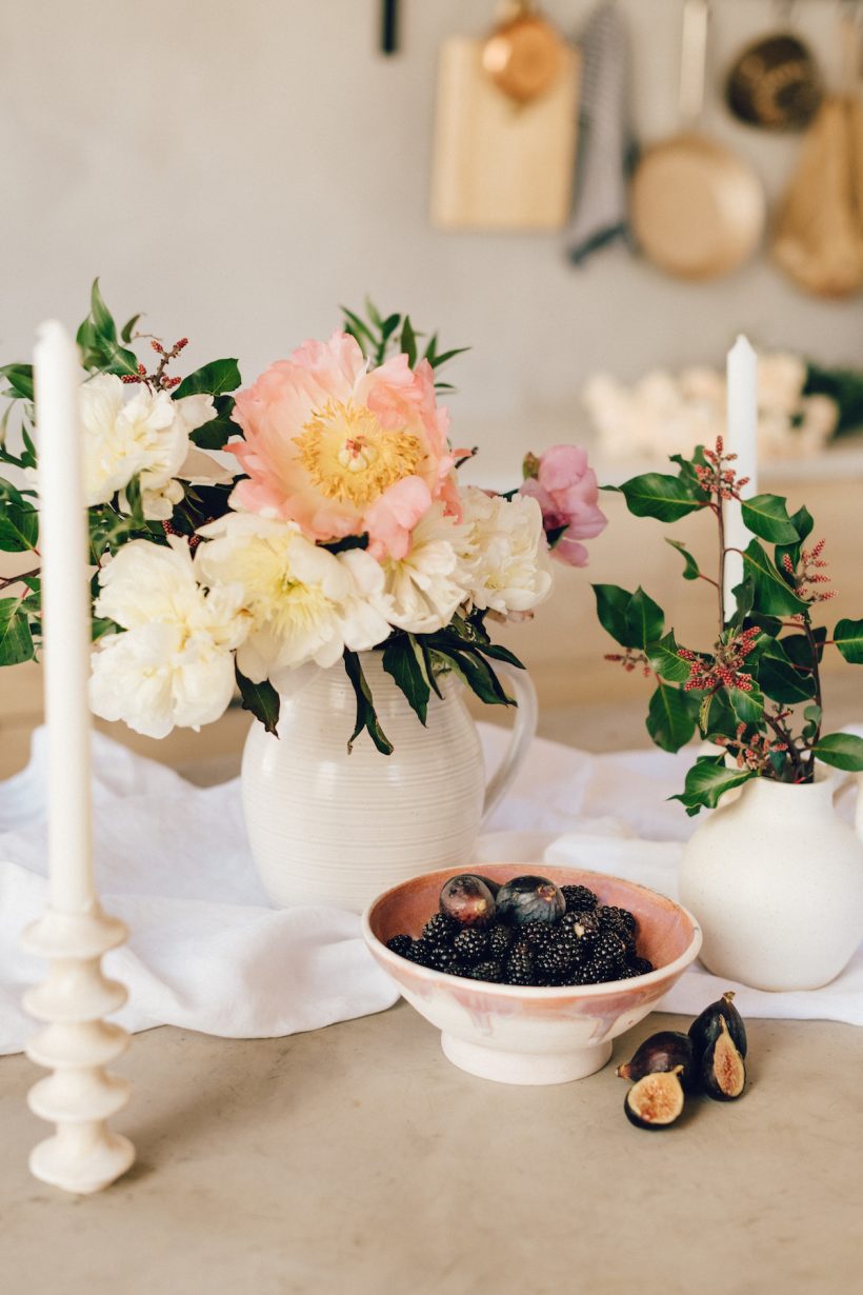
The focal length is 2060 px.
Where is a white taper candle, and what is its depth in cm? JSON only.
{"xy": [65, 615], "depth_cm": 84.0}
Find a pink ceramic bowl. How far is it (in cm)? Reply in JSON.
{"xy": [520, 1012], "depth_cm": 94.0}
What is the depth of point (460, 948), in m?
0.968
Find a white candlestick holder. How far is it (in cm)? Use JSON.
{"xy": [77, 1052], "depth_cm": 87.4}
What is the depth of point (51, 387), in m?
0.816
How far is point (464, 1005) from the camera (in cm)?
94.6
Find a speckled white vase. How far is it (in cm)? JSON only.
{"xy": [368, 789], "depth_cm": 110.0}
